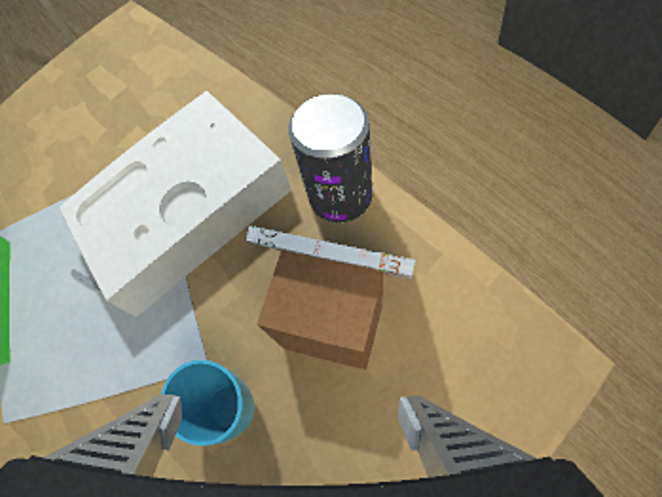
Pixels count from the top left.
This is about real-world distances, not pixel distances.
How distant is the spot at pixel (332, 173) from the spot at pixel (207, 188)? About 5.0 in
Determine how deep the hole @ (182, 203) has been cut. About 0.4 in
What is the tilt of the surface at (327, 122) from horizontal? About 0°
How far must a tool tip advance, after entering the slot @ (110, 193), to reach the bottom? About 0.3 in
